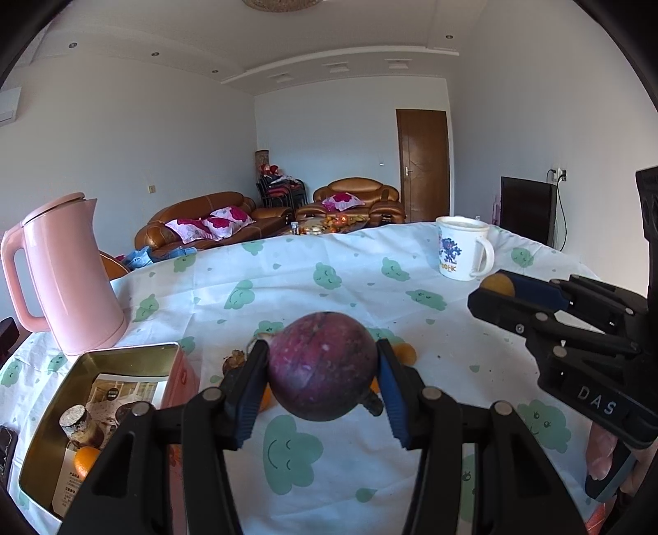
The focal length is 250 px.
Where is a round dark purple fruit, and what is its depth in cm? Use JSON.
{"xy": [323, 364], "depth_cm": 8.9}
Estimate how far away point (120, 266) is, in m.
0.95
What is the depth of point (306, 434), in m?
0.17
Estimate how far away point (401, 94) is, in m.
3.24
